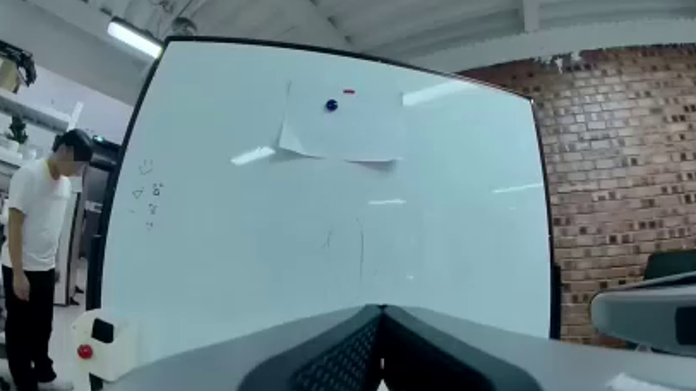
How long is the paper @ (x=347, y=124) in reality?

roughly 0.292 meters

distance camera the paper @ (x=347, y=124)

roughly 0.610 meters

